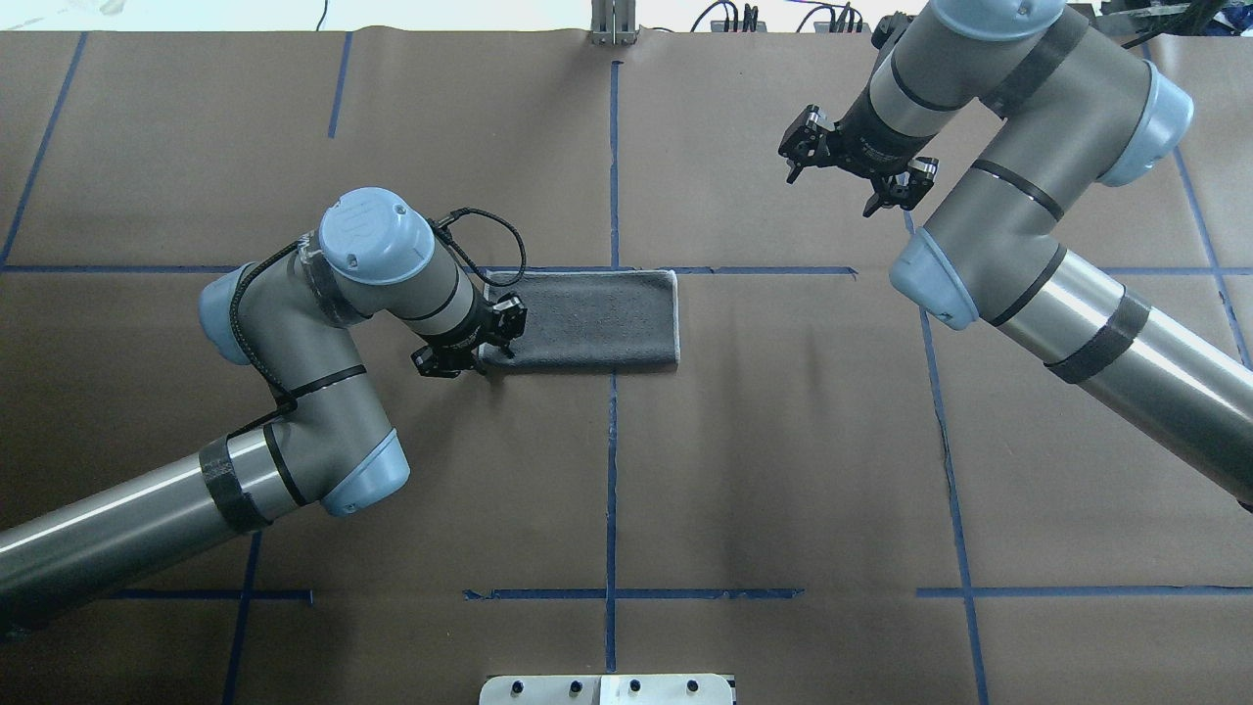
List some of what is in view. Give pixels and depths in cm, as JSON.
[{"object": "aluminium frame post", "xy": [614, 22], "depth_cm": 99.1}]
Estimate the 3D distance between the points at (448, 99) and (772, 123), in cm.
46.8
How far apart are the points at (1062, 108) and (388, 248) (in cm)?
49.1
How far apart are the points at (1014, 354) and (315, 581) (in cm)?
87.4
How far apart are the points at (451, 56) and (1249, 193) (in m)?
1.14
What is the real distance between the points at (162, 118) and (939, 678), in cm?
123.1
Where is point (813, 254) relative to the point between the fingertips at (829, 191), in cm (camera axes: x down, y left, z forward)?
4.8, -2.2, 14.5
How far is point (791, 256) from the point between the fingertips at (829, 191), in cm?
15.6
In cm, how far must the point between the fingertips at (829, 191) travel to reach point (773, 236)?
16.7
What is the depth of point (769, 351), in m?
0.86
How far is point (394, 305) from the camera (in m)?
0.59
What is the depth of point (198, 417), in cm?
82.2
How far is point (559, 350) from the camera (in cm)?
84.1
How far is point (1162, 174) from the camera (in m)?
0.96
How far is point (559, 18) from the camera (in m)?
1.19
